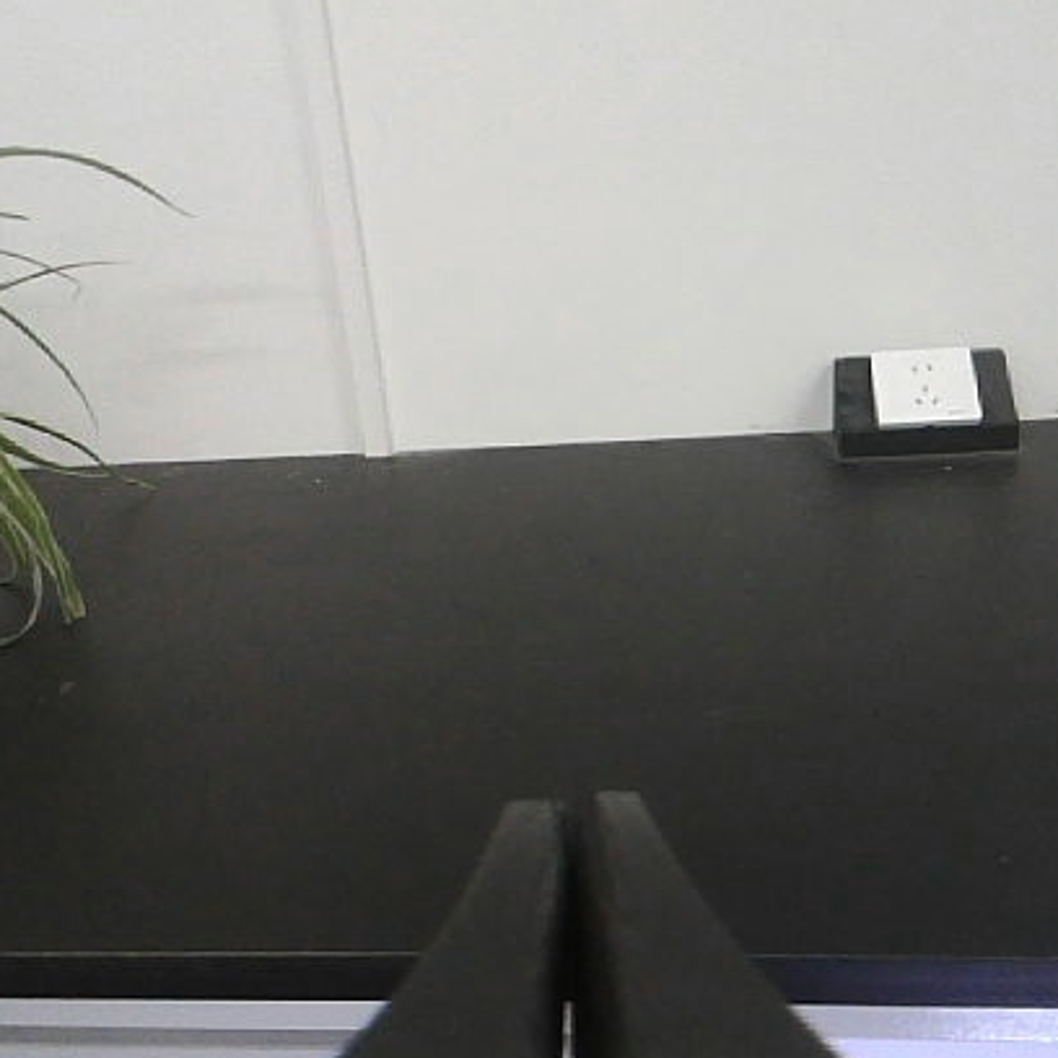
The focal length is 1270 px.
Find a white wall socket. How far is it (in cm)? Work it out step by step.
Pixel: (924, 385)
Edge pixels: (875, 390), (976, 384)
Size in the image = √((976 − 875)² + (390 − 384)²) = 101 px
Real size ≈ 8.5 cm
Distance from the camera = focal length × real size ÷ size in the image = 1270 × 8.5 ÷ 101 = 106.9 cm
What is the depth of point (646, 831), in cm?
10.9
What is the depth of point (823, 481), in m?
1.047
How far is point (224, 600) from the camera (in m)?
0.912
